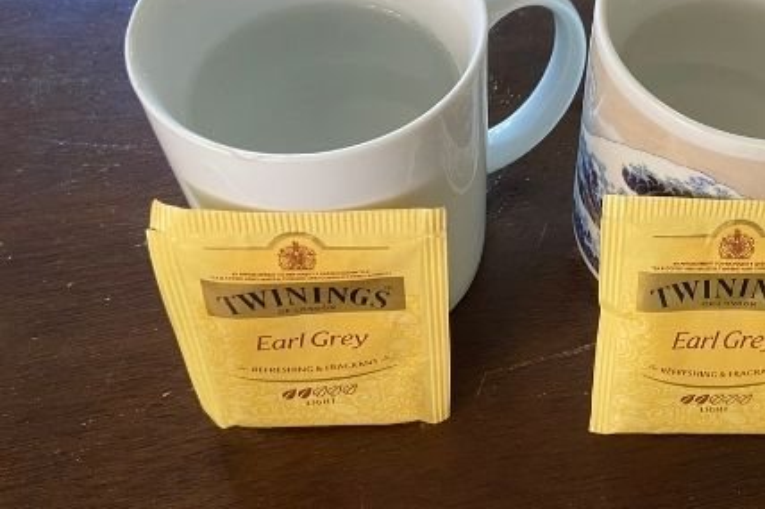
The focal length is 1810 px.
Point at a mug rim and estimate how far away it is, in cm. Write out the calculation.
Pixel: (302, 156)
Edge pixels: (124, 59), (485, 20)
Span in pixels = √((485 − 124)² + (59 − 20)²) = 363 px
True span ≈ 8.0 cm
Depth = focal length × true span ÷ span in pixels = 1810 × 8.0 ÷ 363 = 39.9 cm
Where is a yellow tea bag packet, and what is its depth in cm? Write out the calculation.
Pixel: (308, 313)
Edge pixels: (158, 281), (447, 342)
Span in pixels = √((447 − 158)² + (342 − 281)²) = 295 px
True span ≈ 6.7 cm
Depth = focal length × true span ÷ span in pixels = 1810 × 6.7 ÷ 295 = 41.1 cm
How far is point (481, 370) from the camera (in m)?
0.450
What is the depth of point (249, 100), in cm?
45.2
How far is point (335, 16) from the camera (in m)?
0.470
